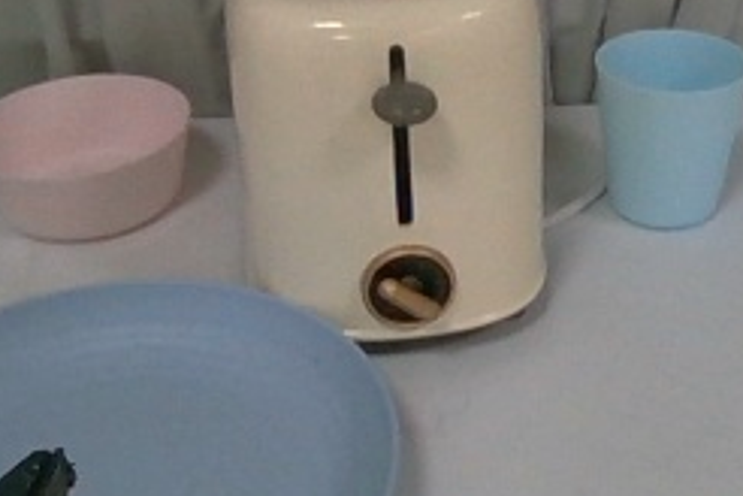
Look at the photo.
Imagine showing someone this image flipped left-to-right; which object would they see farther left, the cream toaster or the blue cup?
the blue cup
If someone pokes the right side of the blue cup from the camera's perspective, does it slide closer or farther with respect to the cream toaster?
closer
